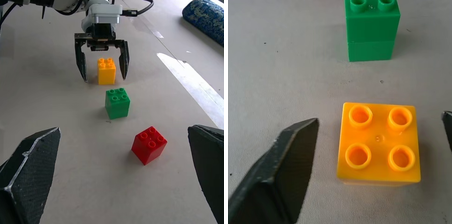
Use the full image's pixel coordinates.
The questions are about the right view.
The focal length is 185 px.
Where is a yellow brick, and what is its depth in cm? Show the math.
Location: (379, 144)
Edge pixels: (339, 142), (418, 145)
Size in pixels = √((418 - 339)² + (145 - 142)²) = 79 px
True size ≈ 3.8 cm
Depth = focal length · true size / size in pixels = 185 · 3.8 / 79 = 8.9 cm
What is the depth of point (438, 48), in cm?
14.0
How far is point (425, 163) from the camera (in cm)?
10.2
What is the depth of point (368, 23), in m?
0.107
